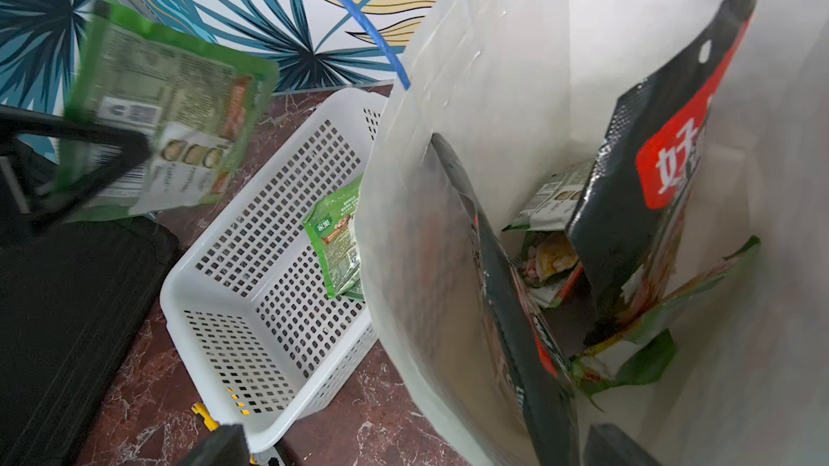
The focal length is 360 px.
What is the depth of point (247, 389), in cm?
37.3
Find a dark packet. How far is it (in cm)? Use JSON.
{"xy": [532, 368], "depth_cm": 13.7}
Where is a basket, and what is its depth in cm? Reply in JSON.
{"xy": [273, 345], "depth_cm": 46.7}
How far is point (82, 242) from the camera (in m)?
0.494
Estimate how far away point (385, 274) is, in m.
0.202
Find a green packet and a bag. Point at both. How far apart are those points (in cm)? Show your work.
Green packet: at (161, 83), depth ≈ 22.7 cm
Bag: at (787, 415), depth ≈ 13.4 cm
Gap in the image plane ≈ 33.2 cm
Depth gap = 22.7 - 13.4 = 9.3 cm
Total distance = sqrt(gap in the image plane^2 + depth gap^2) = sqrt(33.2^2 + 9.3^2) = 34.5 cm
